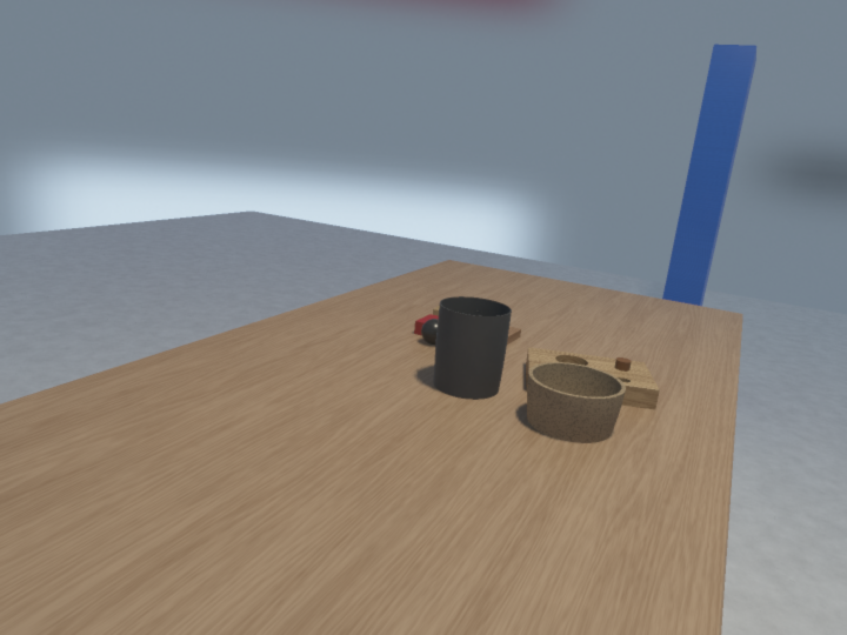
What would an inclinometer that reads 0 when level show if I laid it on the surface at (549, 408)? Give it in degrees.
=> 85 degrees
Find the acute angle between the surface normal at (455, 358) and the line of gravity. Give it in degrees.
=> 89 degrees
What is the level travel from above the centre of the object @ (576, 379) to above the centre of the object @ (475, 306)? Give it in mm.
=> 158 millimetres
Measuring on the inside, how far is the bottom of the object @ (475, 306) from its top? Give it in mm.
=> 114 millimetres
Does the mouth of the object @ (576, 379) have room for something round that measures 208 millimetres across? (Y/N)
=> N
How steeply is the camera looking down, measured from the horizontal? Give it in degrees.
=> 16 degrees
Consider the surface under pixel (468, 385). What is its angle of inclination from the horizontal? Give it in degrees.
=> 87 degrees
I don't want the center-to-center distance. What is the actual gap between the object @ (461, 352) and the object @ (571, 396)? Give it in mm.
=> 50 millimetres
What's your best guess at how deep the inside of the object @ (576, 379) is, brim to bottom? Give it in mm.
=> 52 millimetres
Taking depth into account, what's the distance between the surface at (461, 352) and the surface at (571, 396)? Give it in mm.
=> 162 millimetres
